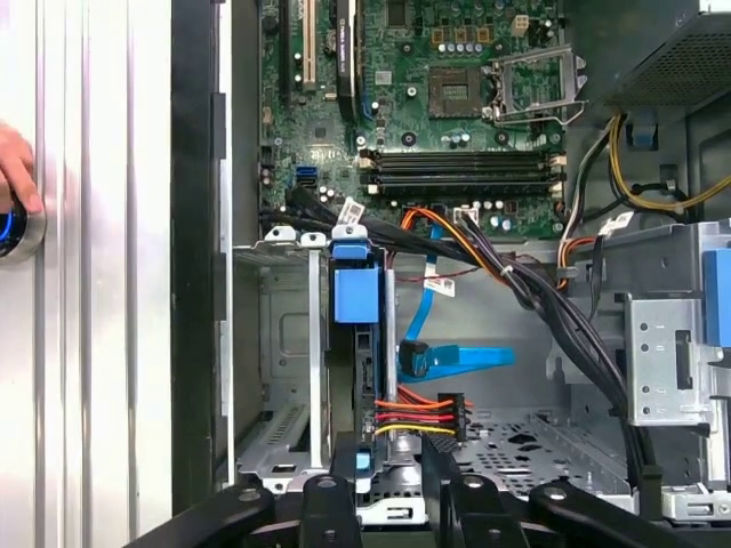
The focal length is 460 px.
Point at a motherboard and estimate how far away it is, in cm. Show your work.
Pixel: (394, 111)
Edge pixels: (262, 119), (562, 119)
Size in pixels = 562 − 262 = 300 px
Real size ≈ 23.9 cm
Distance = focal length × real size / size in pixels = 460 × 23.9 / 300 = 36.6 cm
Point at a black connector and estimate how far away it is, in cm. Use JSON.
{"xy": [455, 410], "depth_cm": 22.9}
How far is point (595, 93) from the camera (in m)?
0.33
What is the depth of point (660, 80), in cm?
29.7
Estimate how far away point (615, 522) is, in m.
0.10
